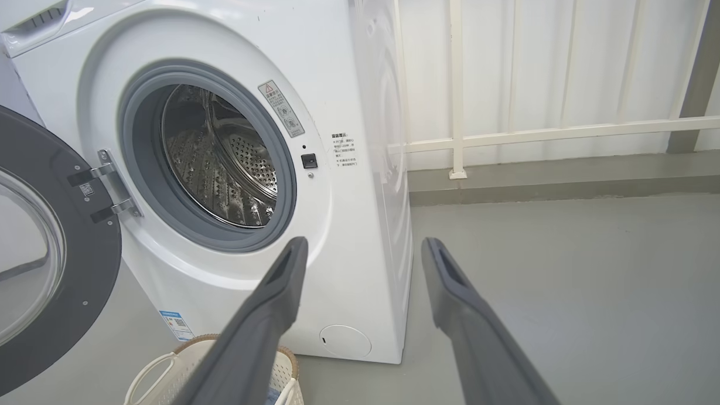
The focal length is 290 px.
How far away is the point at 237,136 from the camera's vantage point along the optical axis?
0.763 m

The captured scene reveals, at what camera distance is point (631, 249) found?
787 millimetres

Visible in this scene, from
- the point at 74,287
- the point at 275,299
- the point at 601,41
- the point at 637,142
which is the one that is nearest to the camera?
the point at 275,299

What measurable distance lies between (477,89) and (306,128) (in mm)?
881

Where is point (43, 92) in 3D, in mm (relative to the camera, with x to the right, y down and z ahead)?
(-523, -183, 437)

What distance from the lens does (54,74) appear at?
1.372 ft

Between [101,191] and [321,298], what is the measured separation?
43.7 cm

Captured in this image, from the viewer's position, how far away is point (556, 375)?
523 millimetres

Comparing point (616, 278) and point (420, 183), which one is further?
point (420, 183)

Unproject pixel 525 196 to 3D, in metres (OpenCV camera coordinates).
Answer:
(0.623, -0.021, 1.082)

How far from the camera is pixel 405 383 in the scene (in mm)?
556

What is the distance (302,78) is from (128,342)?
865mm

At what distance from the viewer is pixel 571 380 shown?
1.673 feet

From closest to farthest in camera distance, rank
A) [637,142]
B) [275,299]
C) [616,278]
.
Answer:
1. [275,299]
2. [616,278]
3. [637,142]

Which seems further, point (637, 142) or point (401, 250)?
point (637, 142)

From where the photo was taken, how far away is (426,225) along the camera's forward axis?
1048mm

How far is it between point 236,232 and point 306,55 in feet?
1.299

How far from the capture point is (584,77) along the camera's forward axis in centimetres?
97.3

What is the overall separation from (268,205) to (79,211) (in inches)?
15.07

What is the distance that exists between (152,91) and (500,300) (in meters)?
0.822

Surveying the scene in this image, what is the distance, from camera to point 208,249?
0.554 meters

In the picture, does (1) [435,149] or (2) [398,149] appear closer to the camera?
(2) [398,149]

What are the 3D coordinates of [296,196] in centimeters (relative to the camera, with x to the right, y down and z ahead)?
(-9.9, -0.9, 45.5)
